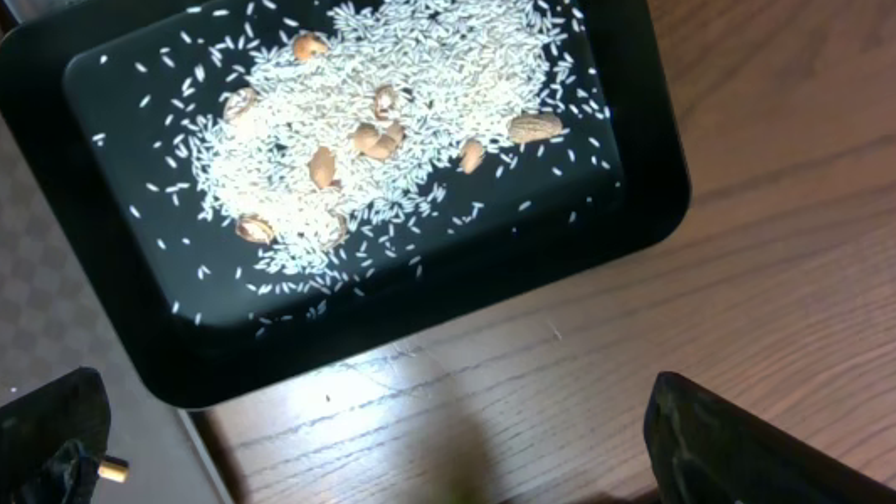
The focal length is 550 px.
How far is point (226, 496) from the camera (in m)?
0.31
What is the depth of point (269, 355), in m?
0.29
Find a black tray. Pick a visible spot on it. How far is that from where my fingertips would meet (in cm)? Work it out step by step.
Where the fingertips would meet: pixel (368, 419), depth ≈ 9.5 cm
Black tray: pixel (204, 362), depth ≈ 29.3 cm
Ahead = object depth - fingertip depth = 29.3 - 9.5 = 19.8 cm
Right of the fingertips ≈ -8.9 cm
Down from the fingertips ≈ 4.2 cm
Straight-line distance = √(ahead² + right² + down²) = √(19.8² + (-8.9)² + 4.2²) = 22.1 cm
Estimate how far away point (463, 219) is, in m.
0.29
